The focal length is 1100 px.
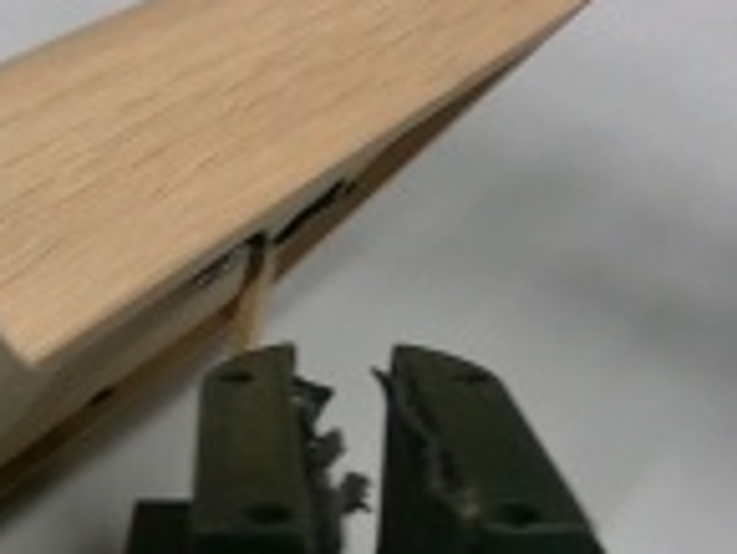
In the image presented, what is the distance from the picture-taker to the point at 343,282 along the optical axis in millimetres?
284

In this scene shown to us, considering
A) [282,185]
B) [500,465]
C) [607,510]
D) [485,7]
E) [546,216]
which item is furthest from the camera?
[546,216]

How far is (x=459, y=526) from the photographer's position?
75mm

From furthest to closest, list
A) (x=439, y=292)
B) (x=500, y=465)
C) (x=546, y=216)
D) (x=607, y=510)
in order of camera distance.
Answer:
(x=546, y=216), (x=439, y=292), (x=607, y=510), (x=500, y=465)

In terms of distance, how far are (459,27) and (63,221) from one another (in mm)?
67

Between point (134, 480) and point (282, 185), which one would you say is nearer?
point (282, 185)

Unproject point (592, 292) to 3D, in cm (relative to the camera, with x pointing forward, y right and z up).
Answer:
(30.8, 5.9, -0.5)

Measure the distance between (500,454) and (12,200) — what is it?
5.3 cm

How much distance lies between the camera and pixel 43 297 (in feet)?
0.336

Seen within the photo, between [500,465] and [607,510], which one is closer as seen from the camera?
[500,465]

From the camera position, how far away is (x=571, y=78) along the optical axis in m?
0.389

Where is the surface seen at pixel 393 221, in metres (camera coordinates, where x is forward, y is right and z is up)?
(0.308, 0.006, 0.015)

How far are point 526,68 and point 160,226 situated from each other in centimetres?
28.8

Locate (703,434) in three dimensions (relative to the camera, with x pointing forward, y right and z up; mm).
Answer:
(279, 82, -39)

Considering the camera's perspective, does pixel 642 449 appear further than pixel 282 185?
Yes

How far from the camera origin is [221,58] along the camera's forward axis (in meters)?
0.126

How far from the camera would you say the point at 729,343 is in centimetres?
30.8

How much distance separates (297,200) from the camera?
5.06 inches

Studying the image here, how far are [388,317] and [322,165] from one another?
154 millimetres

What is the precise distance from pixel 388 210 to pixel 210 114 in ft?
0.619

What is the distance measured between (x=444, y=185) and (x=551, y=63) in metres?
0.090

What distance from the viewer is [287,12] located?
0.443 ft

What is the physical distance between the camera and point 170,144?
117 mm
